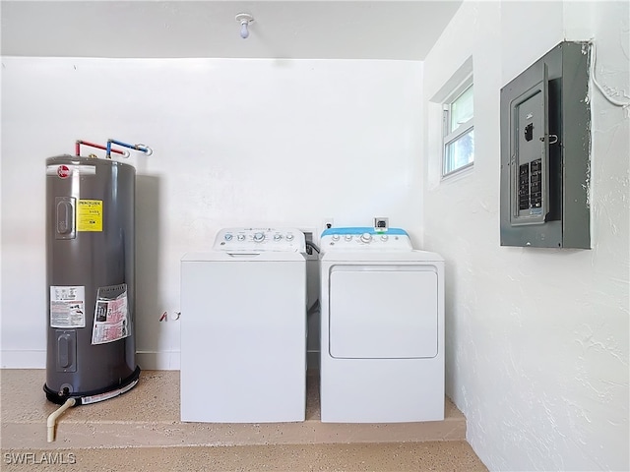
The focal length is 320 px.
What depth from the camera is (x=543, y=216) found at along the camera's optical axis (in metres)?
0.91

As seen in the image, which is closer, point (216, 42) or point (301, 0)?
point (301, 0)

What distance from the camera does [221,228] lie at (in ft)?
6.91

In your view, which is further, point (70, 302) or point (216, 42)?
point (216, 42)

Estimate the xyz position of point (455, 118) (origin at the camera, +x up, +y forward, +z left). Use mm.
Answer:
(751, 2018, -896)

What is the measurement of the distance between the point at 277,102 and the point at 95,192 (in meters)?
1.25

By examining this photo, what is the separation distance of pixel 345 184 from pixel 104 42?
69.5 inches

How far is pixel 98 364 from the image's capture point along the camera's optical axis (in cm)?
172

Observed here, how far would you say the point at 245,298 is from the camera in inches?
59.1

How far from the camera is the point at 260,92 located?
7.21ft

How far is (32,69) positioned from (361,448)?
3.13m

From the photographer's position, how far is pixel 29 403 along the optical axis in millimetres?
1694

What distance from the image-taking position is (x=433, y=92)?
201cm

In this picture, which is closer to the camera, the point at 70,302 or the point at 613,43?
the point at 613,43

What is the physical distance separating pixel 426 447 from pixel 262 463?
78cm

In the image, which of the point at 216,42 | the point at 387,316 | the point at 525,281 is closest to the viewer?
the point at 525,281

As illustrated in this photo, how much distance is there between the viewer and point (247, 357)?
59.2 inches

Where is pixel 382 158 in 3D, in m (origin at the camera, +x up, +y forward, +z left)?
(0.54, 2.22, -0.47)

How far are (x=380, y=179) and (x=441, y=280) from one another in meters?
0.94

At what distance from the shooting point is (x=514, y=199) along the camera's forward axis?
1.06m

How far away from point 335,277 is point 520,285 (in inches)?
29.4

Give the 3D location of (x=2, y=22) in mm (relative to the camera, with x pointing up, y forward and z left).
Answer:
(1219, 1798, 1779)

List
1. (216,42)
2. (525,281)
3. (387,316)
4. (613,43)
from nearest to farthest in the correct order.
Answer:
(613,43) → (525,281) → (387,316) → (216,42)
